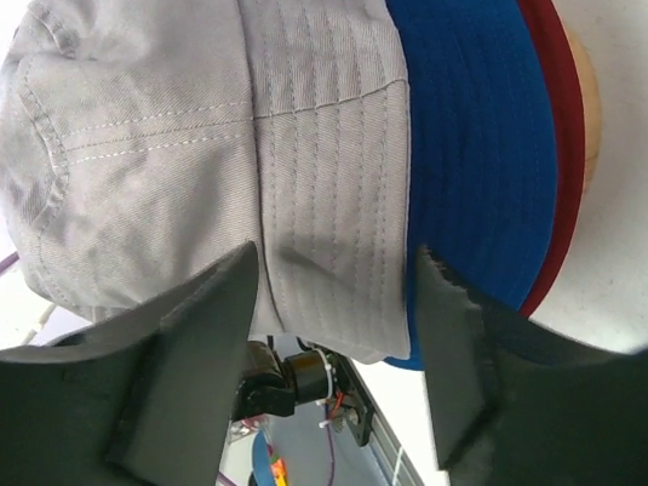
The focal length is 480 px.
the blue brim left-right relation to gripper:
right
sideways offset of the grey cloth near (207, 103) from fingertips:
3.8 centimetres left
the grey cloth forward distance from tips along the gripper's pointing direction:
3.0 centimetres
the blue brim depth along approach from the fingertips:
2.5 centimetres
